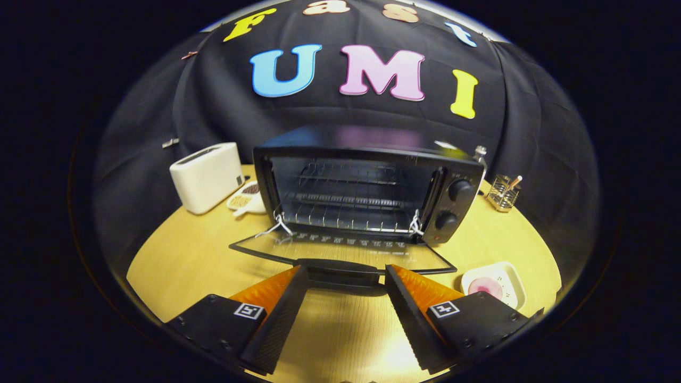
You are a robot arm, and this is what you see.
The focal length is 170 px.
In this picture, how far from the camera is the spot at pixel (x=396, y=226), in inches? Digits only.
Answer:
11.1
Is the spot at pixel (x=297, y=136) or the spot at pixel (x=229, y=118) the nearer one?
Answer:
spot at pixel (x=297, y=136)
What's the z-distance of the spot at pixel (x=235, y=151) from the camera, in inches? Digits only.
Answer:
16.1
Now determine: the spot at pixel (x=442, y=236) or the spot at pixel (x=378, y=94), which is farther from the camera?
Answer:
spot at pixel (x=378, y=94)
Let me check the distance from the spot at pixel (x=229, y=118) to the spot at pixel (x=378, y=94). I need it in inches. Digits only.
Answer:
25.3
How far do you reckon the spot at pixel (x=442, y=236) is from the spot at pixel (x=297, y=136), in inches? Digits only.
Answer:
12.3
